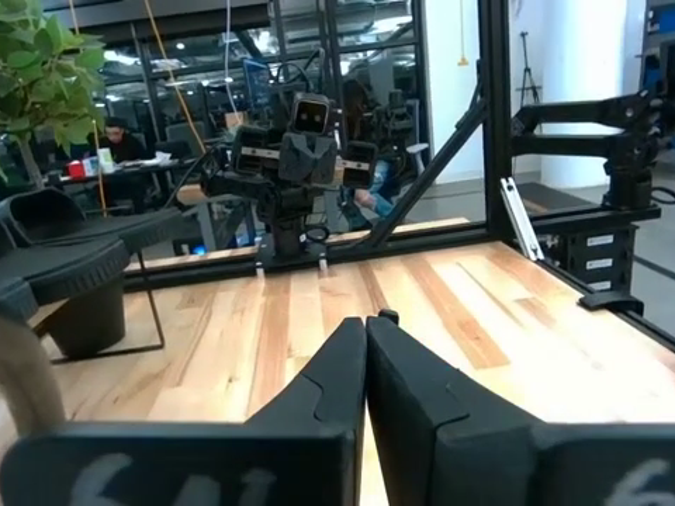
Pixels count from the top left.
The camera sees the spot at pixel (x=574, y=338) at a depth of 48 cm.
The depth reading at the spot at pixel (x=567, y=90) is 450 cm.
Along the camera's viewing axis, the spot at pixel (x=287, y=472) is 4 cm out.
